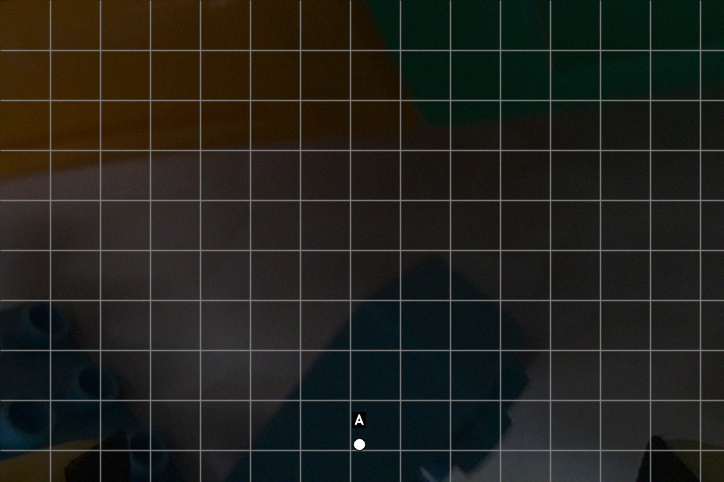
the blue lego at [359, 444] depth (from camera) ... 9 cm.
